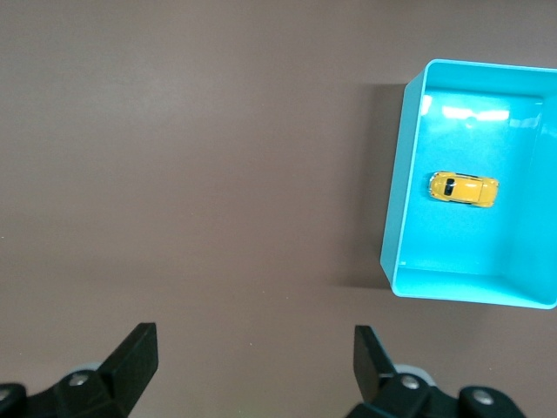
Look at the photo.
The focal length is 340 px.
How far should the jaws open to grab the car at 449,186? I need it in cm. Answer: 4.4 cm
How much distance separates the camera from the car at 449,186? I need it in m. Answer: 0.518 m
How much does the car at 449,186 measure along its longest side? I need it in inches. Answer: 4.0 in
